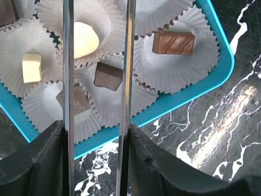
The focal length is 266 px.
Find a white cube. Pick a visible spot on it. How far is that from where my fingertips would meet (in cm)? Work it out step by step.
Where the fingertips would meet: pixel (96, 129), depth ~ 14.9 cm
White cube: pixel (32, 67), depth ~ 23.2 cm
Ahead = object depth - fingertip depth = 23.2 - 14.9 = 8.3 cm
Right of the fingertips ~ -5.8 cm
Down from the fingertips ~ -4.3 cm
Distance = sqrt(ahead**2 + right**2 + down**2) = sqrt(8.3**2 + (-5.8)**2 + (-4.3)**2) = 11.0 cm
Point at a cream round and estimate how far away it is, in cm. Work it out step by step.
Pixel: (84, 39)
Edges: (86, 24), (86, 55)
Apparent size = 55 - 24 = 31 px
Actual size ~ 2.7 cm
Depth = focal length * actual size / apparent size = 266 * 2.7 / 31 = 23.2 cm
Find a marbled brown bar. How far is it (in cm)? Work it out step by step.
Pixel: (174, 42)
Edges: (154, 41), (194, 43)
Apparent size = sqrt((194 - 154)**2 + (43 - 41)**2) = 40 px
Actual size ~ 3.6 cm
Depth = focal length * actual size / apparent size = 266 * 3.6 / 40 = 23.9 cm
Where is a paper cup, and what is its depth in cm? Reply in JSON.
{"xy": [167, 75], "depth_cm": 25.2}
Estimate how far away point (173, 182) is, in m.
0.065
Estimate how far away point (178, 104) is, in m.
0.221
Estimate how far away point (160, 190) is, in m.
0.066
